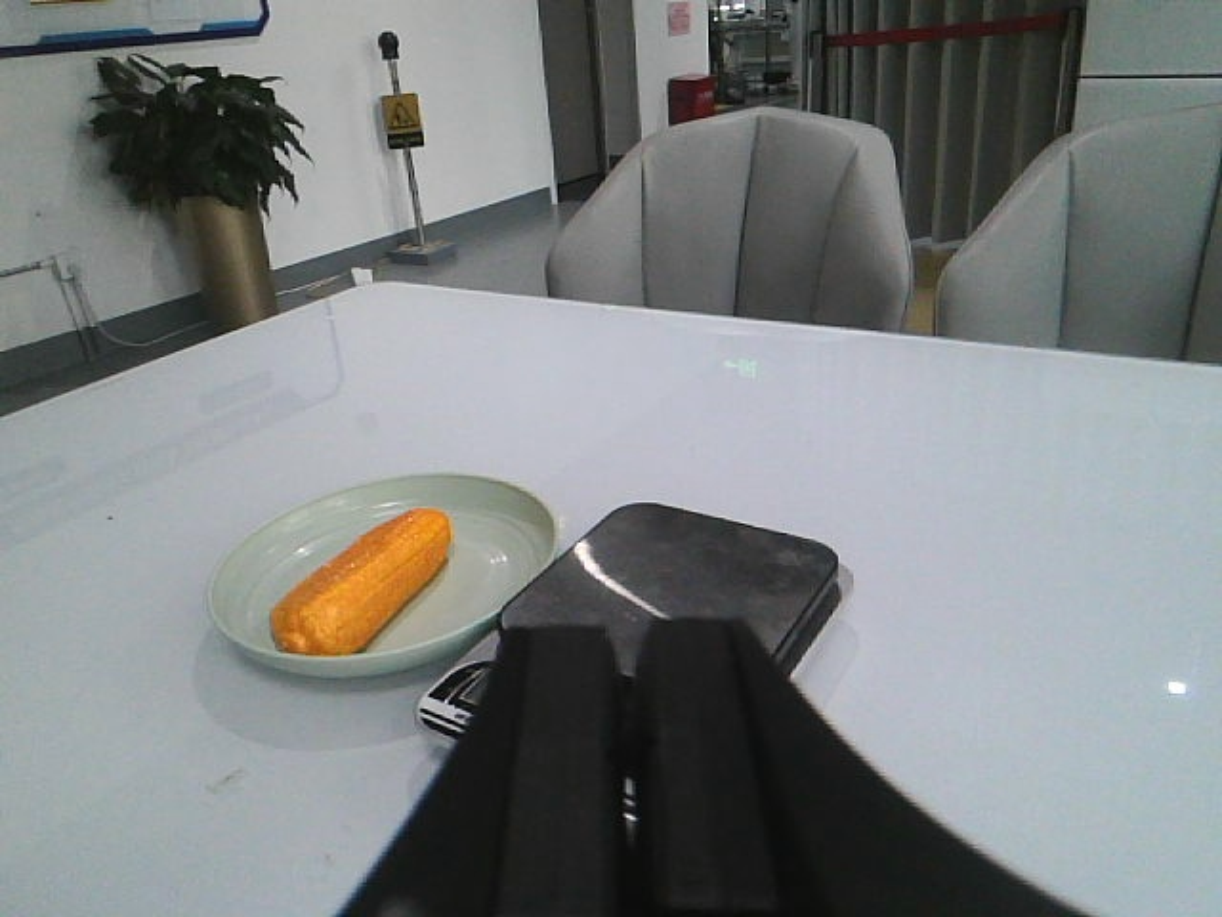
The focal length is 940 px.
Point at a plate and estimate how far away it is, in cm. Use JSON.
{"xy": [503, 545], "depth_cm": 57.7}
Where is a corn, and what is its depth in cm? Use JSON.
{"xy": [340, 606], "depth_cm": 47.8}
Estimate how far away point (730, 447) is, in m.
0.700
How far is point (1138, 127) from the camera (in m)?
1.028
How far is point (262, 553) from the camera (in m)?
0.573
